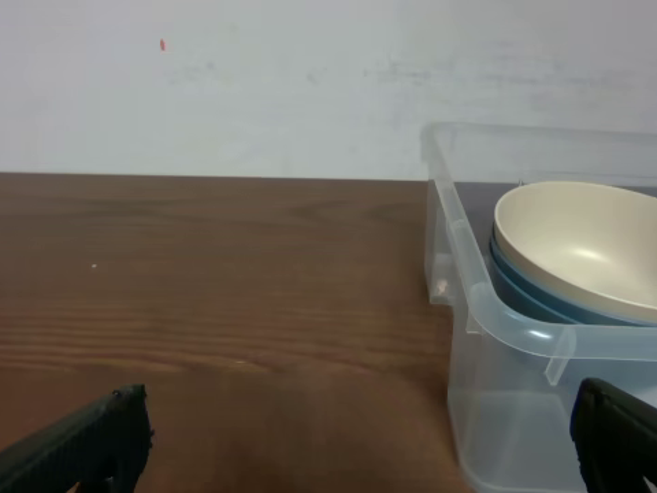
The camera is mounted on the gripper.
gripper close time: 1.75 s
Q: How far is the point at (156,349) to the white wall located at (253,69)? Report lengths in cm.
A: 36.1 cm
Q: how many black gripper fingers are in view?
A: two
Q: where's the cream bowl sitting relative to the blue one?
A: on top of it, nested inside
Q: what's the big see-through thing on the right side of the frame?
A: a clear plastic bin
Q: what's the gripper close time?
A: The gripper close time is 1.75 s.
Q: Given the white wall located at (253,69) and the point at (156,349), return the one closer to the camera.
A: the point at (156,349)
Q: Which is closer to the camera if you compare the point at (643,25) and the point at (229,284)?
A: the point at (229,284)
